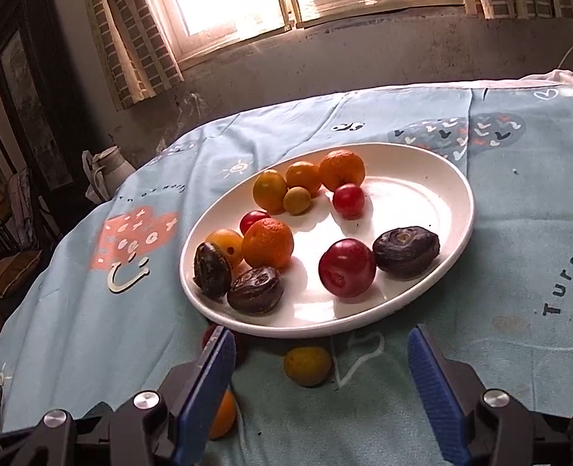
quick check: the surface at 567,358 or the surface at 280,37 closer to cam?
surface at 567,358

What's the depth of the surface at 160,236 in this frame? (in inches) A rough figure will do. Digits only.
16

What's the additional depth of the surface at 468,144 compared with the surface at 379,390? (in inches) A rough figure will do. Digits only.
6

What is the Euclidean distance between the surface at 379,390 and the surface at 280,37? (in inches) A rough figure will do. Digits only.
44

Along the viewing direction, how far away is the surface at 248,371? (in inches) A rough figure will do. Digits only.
9

